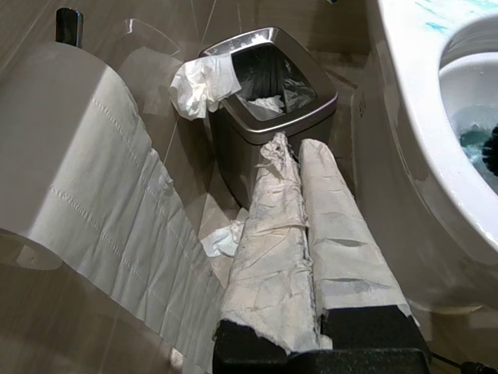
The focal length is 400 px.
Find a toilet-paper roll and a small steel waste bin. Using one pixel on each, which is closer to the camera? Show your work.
Toilet-paper roll: at (53, 179), depth ~ 18.3 cm
Small steel waste bin: at (284, 79), depth ~ 72.8 cm
Compare the depths: 18.3 < 72.8
Closer: toilet-paper roll
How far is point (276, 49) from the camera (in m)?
0.701
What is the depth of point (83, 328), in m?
0.398
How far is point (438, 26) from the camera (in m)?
0.522
